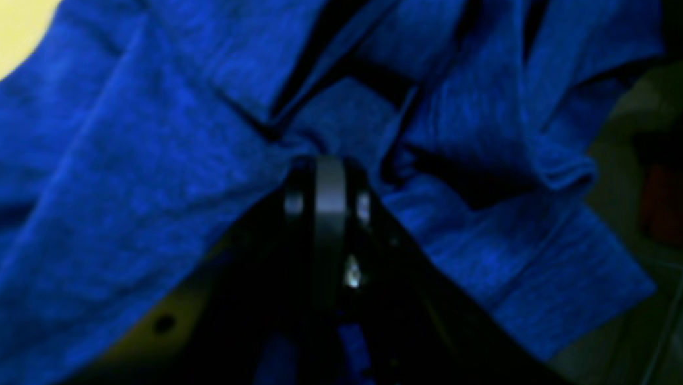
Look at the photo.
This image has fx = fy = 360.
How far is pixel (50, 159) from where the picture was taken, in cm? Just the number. 8.7
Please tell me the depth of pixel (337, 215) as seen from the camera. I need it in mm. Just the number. 94
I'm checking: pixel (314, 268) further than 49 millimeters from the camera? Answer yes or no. yes
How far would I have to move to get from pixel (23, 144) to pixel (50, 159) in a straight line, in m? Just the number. 0.007
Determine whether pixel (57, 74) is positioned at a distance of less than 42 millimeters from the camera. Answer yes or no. no
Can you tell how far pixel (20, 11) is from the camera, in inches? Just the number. 3.7
